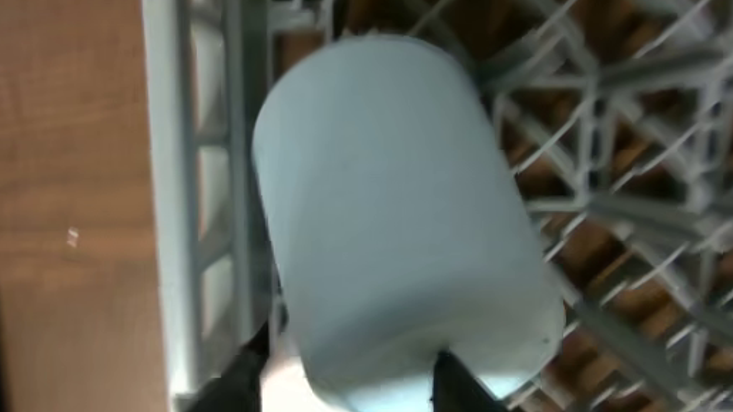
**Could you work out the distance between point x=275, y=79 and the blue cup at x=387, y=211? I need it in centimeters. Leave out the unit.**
13.4

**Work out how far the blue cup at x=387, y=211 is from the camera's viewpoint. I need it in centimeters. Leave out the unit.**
10.3

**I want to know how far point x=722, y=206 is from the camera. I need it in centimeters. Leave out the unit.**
20.9

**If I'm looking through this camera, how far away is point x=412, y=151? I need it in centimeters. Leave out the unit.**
10.7

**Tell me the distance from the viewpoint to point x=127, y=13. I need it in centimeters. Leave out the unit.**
22.6

